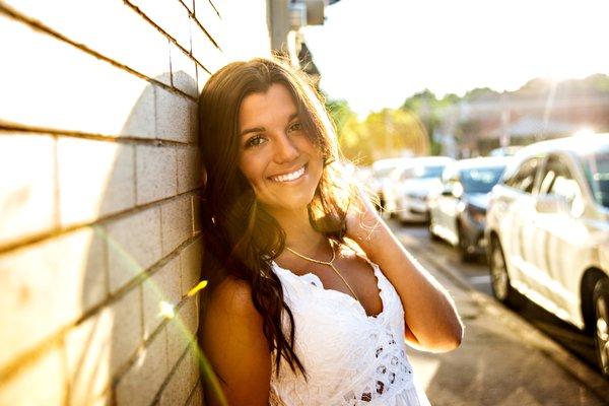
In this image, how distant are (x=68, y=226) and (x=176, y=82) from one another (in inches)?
33.8

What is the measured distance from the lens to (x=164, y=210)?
145cm

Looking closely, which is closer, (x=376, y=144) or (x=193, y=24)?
(x=193, y=24)

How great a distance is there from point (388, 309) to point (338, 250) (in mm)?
357

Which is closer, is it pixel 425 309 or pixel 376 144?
pixel 425 309

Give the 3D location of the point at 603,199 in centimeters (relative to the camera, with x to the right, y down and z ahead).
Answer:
(240, -3, 467)

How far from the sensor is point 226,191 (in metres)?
1.99

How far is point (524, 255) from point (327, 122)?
4.32m

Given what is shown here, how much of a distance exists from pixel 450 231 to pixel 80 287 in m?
10.1

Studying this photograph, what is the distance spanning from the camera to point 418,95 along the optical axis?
255 ft

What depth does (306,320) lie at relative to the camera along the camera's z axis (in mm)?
1852

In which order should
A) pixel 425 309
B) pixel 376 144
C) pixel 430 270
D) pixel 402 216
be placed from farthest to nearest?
pixel 376 144 → pixel 402 216 → pixel 430 270 → pixel 425 309

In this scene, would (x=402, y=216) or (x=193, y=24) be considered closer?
(x=193, y=24)

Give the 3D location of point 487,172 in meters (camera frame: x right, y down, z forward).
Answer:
(3.17, -0.54, 10.09)

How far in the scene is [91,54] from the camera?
0.96 m

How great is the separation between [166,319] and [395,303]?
0.97m

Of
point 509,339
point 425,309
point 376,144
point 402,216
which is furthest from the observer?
point 376,144

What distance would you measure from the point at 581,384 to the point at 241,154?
3.82 meters

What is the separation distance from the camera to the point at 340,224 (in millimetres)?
2432

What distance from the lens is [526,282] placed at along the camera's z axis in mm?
5945

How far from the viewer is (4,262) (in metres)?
0.65

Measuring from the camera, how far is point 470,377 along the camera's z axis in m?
4.85

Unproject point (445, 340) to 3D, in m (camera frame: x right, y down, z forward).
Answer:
(0.57, 0.56, 2.35)
